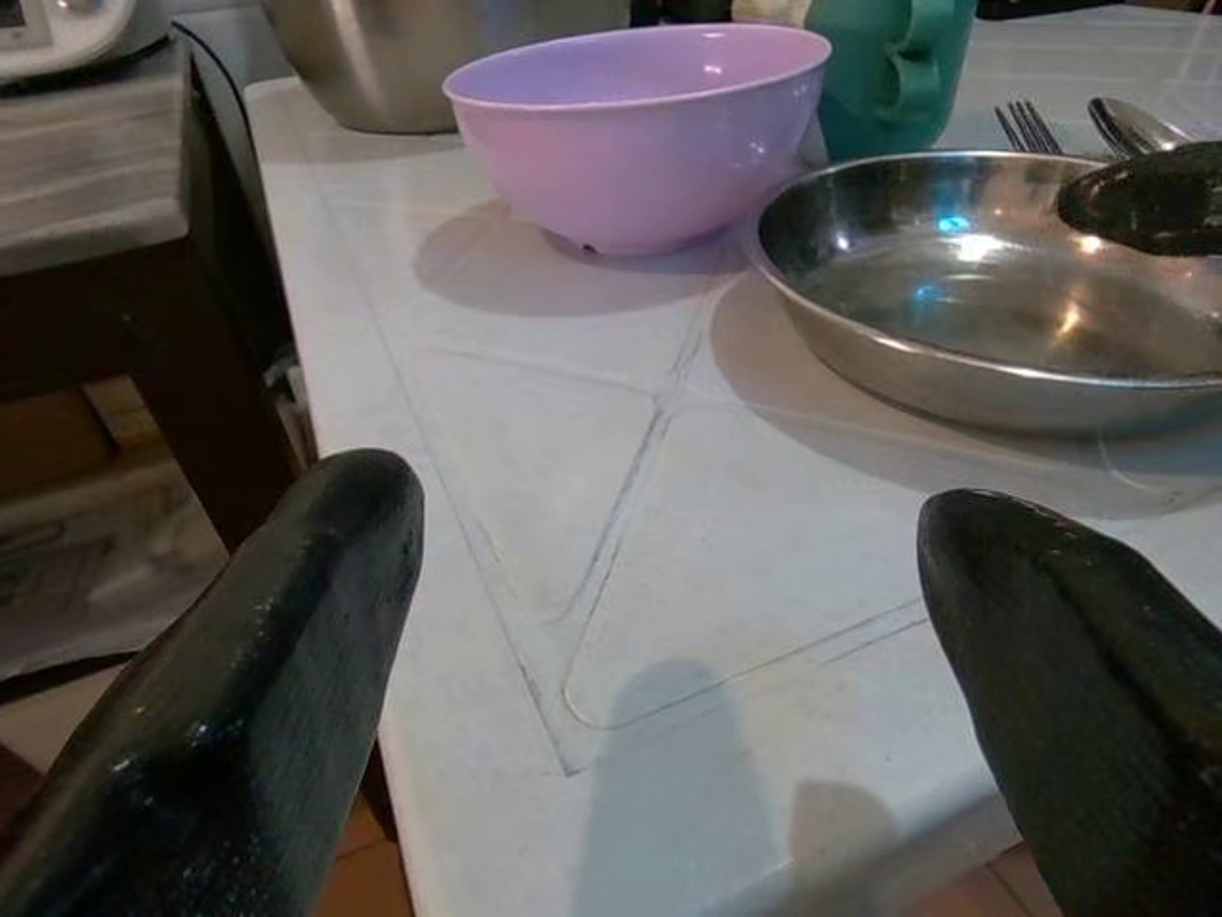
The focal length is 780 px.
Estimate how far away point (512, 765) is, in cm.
13.3
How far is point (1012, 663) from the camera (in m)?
0.078
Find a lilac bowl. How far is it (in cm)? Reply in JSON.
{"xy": [634, 142], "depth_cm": 24.2}
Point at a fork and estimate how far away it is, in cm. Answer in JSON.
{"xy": [1024, 125], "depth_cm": 33.6}
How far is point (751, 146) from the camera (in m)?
0.253
